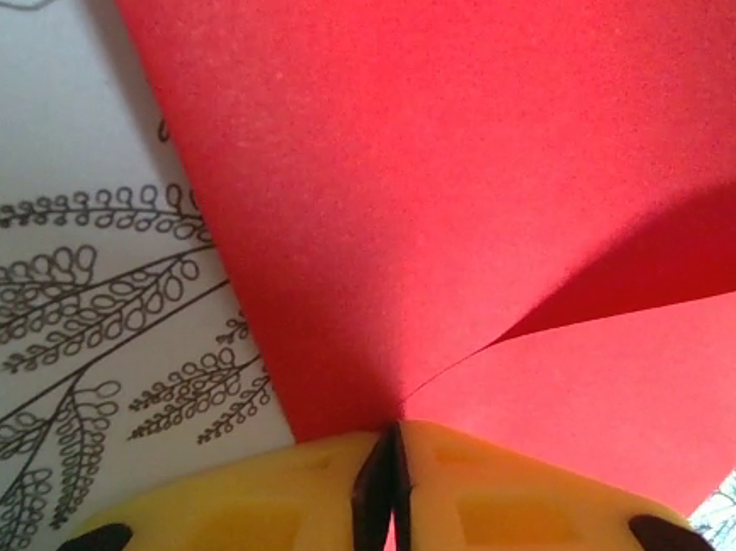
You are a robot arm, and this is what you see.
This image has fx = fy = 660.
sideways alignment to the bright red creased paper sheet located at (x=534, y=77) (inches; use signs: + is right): 0.7
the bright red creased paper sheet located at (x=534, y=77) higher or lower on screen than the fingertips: higher
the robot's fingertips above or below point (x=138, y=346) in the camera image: below
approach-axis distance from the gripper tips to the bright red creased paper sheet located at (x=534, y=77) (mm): 9
